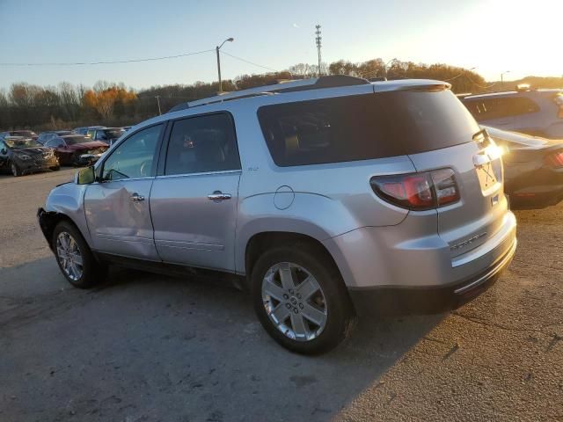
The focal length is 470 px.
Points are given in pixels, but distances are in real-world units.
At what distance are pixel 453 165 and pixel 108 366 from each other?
2738mm

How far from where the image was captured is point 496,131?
6184 millimetres

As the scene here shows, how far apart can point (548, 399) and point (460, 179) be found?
1.31 metres

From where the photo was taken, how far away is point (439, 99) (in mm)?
3295

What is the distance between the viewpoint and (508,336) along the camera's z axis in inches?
128

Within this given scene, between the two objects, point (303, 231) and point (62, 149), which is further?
point (62, 149)

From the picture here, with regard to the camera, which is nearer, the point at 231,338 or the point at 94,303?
the point at 231,338

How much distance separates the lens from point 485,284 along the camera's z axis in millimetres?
2961

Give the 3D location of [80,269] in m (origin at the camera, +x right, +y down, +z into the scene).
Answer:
(-2.20, 0.64, 5.12)

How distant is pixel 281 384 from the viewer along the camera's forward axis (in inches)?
117

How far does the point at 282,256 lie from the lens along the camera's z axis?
10.3ft

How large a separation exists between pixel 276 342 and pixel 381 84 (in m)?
1.96

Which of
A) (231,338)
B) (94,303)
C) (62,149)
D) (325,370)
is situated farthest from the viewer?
(62,149)

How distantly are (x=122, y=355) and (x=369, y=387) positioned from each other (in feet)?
6.09

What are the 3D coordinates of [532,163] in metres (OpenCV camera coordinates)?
(2.95, -0.56, 5.49)

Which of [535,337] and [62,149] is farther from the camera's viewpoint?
[62,149]

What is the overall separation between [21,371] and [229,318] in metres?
1.59

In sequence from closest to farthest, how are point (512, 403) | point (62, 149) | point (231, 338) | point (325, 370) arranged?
point (512, 403), point (325, 370), point (231, 338), point (62, 149)

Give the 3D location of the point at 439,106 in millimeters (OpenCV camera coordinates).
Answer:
(1092, -721, 3238)

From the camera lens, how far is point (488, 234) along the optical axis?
10.0 feet

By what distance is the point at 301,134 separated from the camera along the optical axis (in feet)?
10.6

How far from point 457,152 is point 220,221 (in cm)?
173

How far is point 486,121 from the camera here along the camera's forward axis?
8.54 meters
